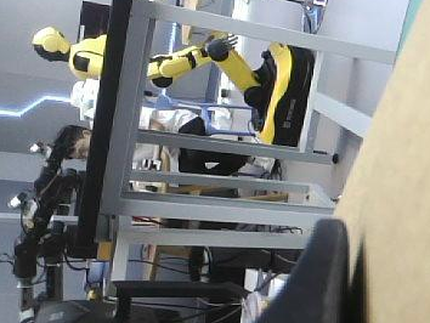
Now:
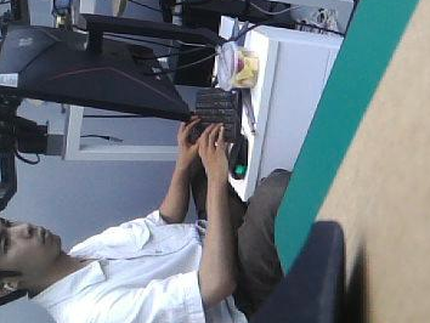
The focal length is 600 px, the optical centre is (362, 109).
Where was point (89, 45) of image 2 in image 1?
[117, 312]
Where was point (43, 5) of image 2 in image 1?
[76, 280]
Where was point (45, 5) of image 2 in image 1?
[78, 280]
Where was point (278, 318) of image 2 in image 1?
on the gripper
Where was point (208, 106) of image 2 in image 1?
out of view
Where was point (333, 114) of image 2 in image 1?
out of view
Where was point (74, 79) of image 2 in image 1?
out of view
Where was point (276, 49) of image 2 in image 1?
hidden
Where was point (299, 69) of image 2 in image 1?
hidden
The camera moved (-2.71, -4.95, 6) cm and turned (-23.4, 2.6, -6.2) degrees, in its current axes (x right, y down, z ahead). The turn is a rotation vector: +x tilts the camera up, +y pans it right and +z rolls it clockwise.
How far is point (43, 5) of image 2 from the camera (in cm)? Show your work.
Same point in image 1: (76, 280)
Lens distortion: small
Without the rotation = (76, 280) rotated by (23.4, -2.6, 6.2) degrees = (44, -2)
Shift in y = -2 - 5 = -7 px, too small to triangulate
Depth by eye ~ 261.6 cm
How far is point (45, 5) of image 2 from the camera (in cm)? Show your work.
Same point in image 1: (78, 280)
Lens distortion: small
Without the rotation = (78, 280) rotated by (23.4, -2.6, 6.2) degrees = (46, -2)
Shift in y = -2 - 5 = -7 px, too small to triangulate
Depth by eye ~ 262.2 cm
